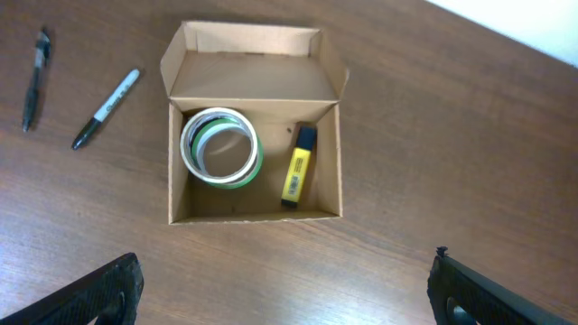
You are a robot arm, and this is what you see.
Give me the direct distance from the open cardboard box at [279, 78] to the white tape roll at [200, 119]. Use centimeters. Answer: 11.5 cm
